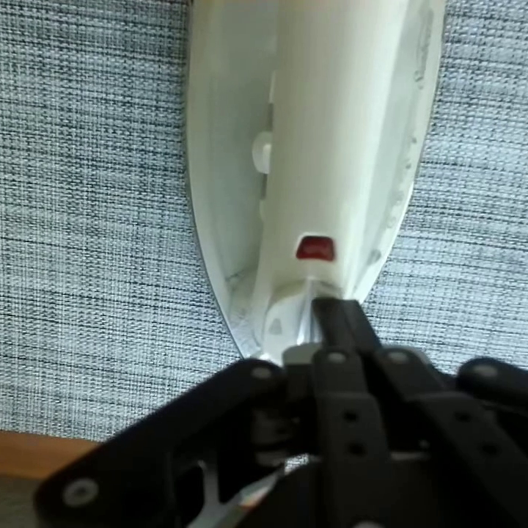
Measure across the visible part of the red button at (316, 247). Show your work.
Actual span ≈ 1.2 cm
Edges: (299, 246), (334, 249)
Apparent span = √((334 - 299)² + (249 - 246)²) = 35 px
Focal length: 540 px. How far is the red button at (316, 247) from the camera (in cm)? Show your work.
Distance = focal length × actual span / apparent span = 540 × 1.2 / 35 = 18.5 cm
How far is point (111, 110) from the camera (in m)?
0.27
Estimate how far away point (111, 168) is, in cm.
28.4
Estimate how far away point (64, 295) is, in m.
0.31
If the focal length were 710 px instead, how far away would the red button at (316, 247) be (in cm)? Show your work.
Distance = focal length × actual span / apparent span = 710 × 1.2 / 35 = 24.3 cm
